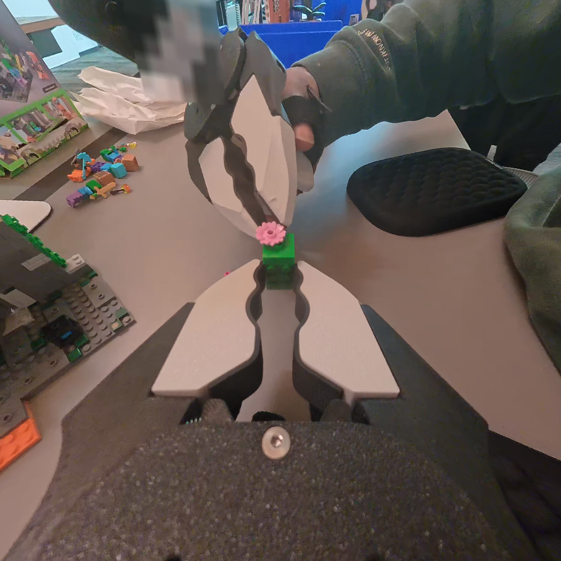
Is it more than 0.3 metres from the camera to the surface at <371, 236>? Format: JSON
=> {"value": false}
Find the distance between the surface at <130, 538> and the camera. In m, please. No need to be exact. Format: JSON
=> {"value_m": 0.04}
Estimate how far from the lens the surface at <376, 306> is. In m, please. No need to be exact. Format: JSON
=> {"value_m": 0.20}
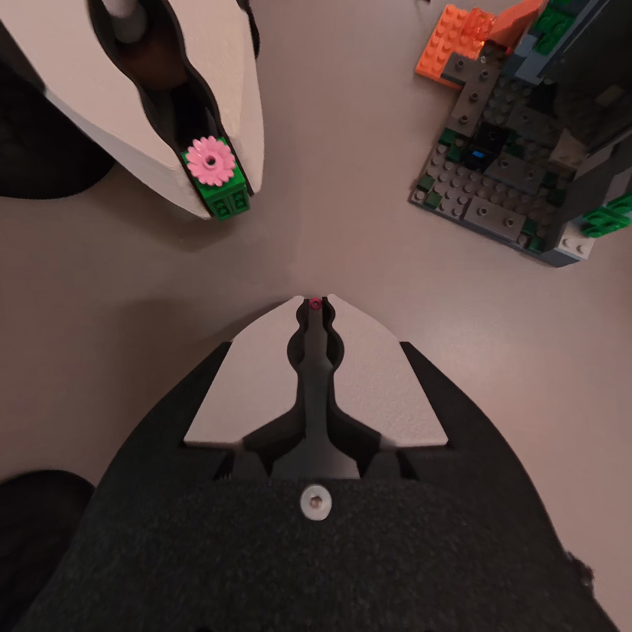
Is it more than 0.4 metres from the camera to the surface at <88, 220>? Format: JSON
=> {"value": false}
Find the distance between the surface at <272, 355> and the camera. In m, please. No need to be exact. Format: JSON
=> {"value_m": 0.09}
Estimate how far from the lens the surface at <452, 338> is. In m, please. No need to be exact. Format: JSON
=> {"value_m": 0.16}
